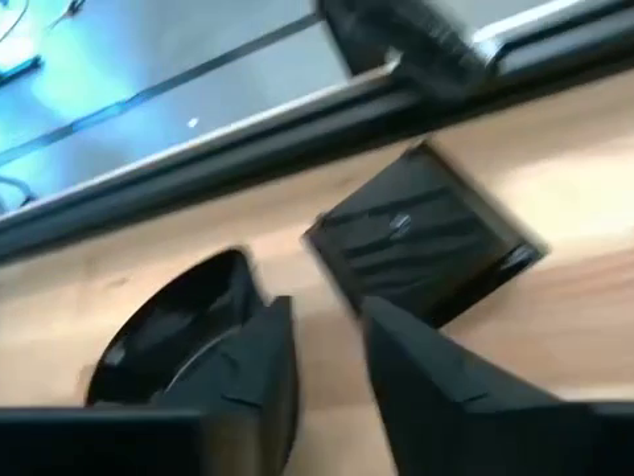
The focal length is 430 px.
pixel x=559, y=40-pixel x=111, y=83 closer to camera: pixel x=559, y=40
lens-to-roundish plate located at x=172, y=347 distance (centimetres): 15.7
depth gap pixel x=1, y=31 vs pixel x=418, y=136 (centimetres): 247.5
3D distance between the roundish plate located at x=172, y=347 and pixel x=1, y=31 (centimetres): 348.4
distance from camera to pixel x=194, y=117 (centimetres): 166.0
